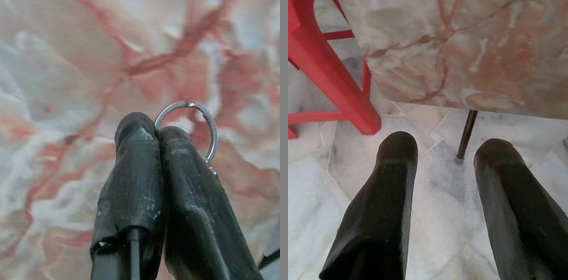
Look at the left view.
What is the depth separation between point <118, 94> and point <255, 121>, the farther of the two in centimeters? Reply in plain English.
Answer: by 3.8 cm
which is nearer, point <74, 186> or point <230, 66>
Reply in plain English.
Answer: It's point <230, 66>.
Please compare point <66, 267> and point <125, 25> and say which is nearer to the camera. Reply in plain English.
Answer: It looks like point <125, 25> is nearer.
Estimate the distance between the camera and point <170, 164>. I need it in centimeters. Reply in plain English.
Answer: The depth is 6.6 cm.
